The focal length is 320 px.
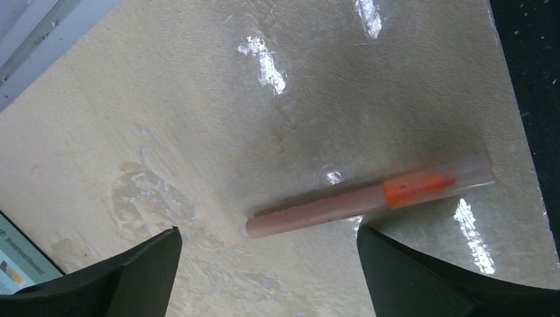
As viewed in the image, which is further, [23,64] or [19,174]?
[19,174]

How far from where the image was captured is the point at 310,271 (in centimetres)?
17.8

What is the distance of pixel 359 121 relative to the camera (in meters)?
0.129

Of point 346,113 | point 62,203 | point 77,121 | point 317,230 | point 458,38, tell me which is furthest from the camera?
point 62,203

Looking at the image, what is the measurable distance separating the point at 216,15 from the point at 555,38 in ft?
0.387

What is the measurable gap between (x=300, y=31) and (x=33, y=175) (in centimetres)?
24.0

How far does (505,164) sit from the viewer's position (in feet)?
0.385

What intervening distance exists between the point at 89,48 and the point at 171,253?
0.380 ft

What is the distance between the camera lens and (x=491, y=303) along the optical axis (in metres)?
0.060

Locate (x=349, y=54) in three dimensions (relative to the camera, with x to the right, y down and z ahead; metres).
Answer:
(0.026, -0.039, 0.119)

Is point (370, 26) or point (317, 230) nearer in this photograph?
point (370, 26)

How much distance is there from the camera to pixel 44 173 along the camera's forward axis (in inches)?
9.13

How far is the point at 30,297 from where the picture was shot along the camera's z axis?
0.064 meters

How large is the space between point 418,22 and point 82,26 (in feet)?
0.530

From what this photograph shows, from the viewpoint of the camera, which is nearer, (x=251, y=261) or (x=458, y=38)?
(x=458, y=38)

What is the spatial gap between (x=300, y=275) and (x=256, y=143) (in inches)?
3.31

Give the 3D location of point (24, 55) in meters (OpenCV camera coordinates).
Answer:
(-0.165, -0.066, 0.198)

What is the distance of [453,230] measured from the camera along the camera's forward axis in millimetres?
136

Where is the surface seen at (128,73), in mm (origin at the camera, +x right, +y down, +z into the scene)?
(-78, -44, 160)

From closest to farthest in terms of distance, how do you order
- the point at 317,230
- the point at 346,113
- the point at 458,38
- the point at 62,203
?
the point at 458,38, the point at 346,113, the point at 317,230, the point at 62,203

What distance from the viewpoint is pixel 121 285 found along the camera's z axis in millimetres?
87

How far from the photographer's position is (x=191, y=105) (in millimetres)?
155

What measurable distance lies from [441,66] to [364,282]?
11.4 centimetres
